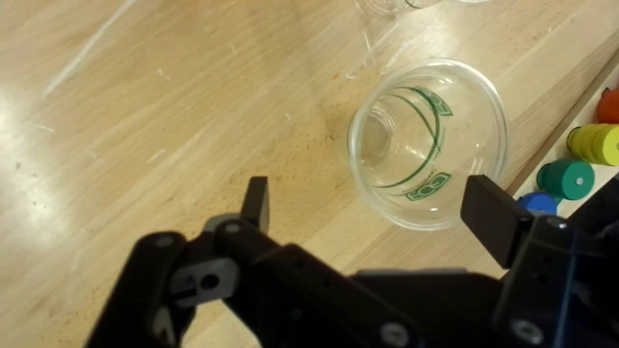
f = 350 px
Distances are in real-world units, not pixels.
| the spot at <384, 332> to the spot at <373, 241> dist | 25.4 cm |
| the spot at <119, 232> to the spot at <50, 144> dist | 8.3 cm |
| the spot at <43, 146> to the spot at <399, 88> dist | 28.4 cm |
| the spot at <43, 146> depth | 26.7 cm |
